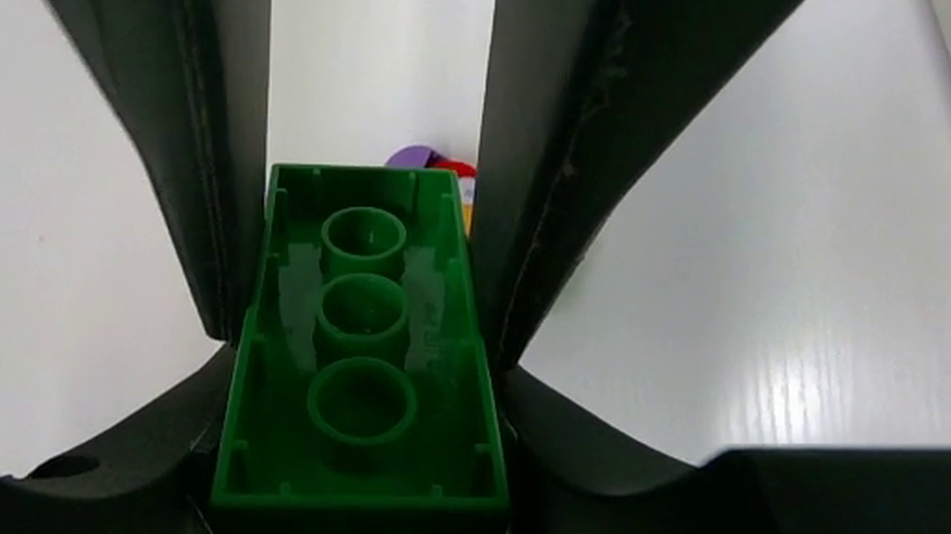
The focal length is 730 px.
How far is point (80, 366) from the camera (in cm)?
45.6
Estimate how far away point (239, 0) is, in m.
0.075
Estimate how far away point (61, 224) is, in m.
0.482
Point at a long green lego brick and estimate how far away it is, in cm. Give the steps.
Pixel: (362, 433)
Edges: (237, 358), (484, 358)
Span in pixels = 484 − 237 = 247 px
Physical span ≈ 3.2 cm
Distance = focal length × physical span ÷ span in pixels = 730 × 3.2 ÷ 247 = 9.5 cm
